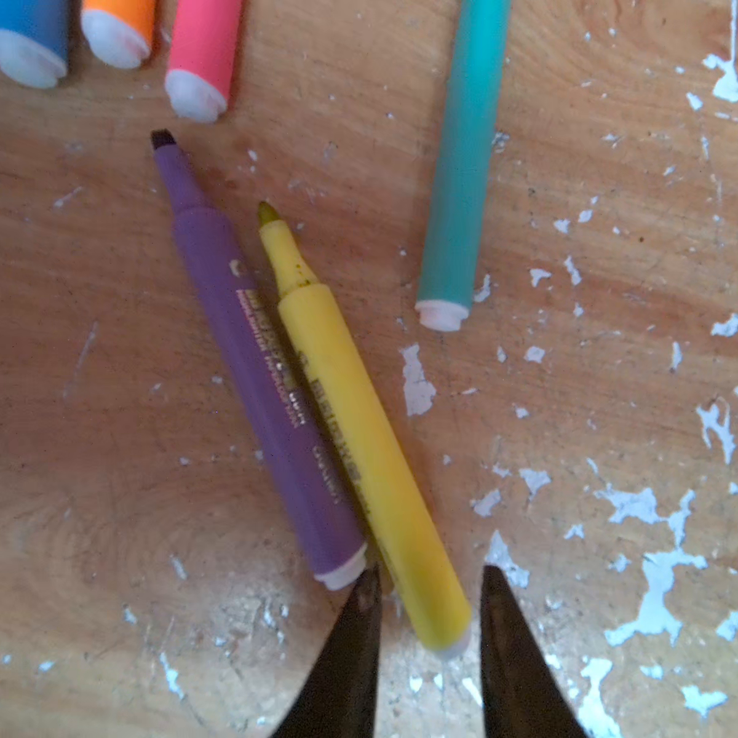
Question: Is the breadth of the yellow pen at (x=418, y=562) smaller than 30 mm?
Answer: yes

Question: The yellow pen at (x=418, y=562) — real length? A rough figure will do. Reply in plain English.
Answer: That's around 125 mm.

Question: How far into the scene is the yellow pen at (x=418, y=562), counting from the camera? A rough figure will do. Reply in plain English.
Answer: 106 mm.

